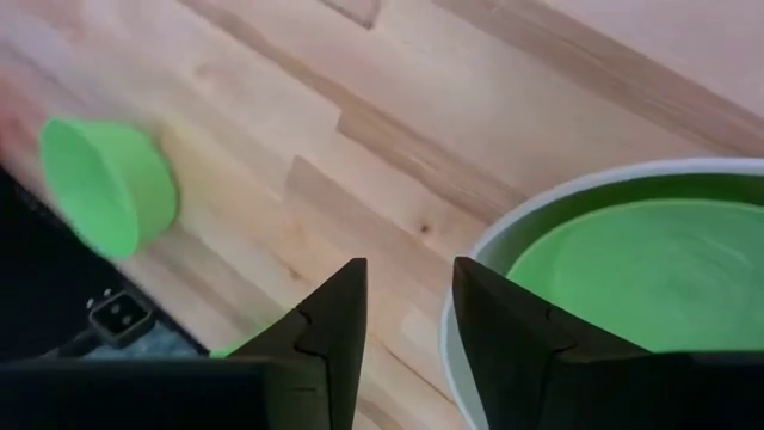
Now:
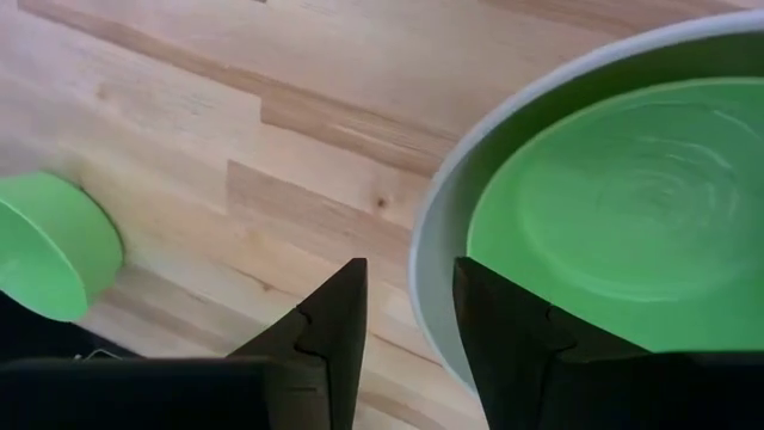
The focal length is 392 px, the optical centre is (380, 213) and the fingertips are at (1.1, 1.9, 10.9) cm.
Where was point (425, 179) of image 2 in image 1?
[471, 218]
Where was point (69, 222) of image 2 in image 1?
[139, 174]
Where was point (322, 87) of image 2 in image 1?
[399, 114]
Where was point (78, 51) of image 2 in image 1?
[192, 31]
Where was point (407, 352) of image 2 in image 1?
[413, 373]
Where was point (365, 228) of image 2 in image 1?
[403, 247]
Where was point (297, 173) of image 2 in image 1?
[355, 183]
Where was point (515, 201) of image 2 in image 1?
[553, 260]
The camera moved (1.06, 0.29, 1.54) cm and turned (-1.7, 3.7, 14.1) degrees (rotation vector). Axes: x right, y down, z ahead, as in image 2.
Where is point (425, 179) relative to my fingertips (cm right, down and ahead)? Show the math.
Same point in image 1: (471, 218)
Lens distortion: small
With the camera's turn undone = (471, 218) rotated by (1.7, -3.7, -14.1) degrees = (442, 188)
Disparity in x = 442 − 425 = 17 px
Pixels from centre = 442 − 380 = 62 px
Depth = (focal length × move right − pixels from centre × move ahead) ÷ disparity = (392 × 1.06 − 62 × 1.54) ÷ 17 = (415.52 − 95.48) ÷ 17 = 320.04 ÷ 17 = 18.8 cm
Right of the camera = (x − centre x) × depth ÷ focal length = (425 − 380) × 18.8 ÷ 392 = 2.2 cm
Down from the camera = (y − centre y) × depth ÷ focal length = (179 − 213) × 18.8 ÷ 392 = -1.6 cm
From the fingertips = (right, down, depth) − fingertips = (2.2, -1.6, 18.8) − (1.1, 1.9, 10.9) = (1.1, -3.5, 7.9) cm
Would the fingertips close on that exact spot? no
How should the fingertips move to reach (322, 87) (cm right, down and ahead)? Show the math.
Same point in image 1: (399, 114)
Lens distortion: small
With the camera's turn undone = (399, 114) rotated by (1.7, -3.7, -14.1) degrees = (348, 103)
Disparity in x = 348 − 322 = 26 px
Pixels from centre = 348 − 380 = -32 px
Depth = (focal length × move right − pixels from centre × move ahead) ÷ disparity = (392 × 1.06 − (-32) × 1.54) ÷ 26 = (415.52 − (-49.28)) ÷ 26 = 464.8 ÷ 26 = 17.9 cm
Right of the camera = (x − centre x) × depth ÷ focal length = (322 − 380) × 17.9 ÷ 392 = -2.6 cm
Down from the camera = (y − centre y) × depth ÷ focal length = (87 − 213) × 17.9 ÷ 392 = -5.8 cm
From the fingertips = (right, down, depth) − fingertips = (-2.6, -5.8, 17.9) − (1.1, 1.9, 10.9) = (-3.7, -7.7, 7.0) cm
Would the fingertips close on that exact spot? no
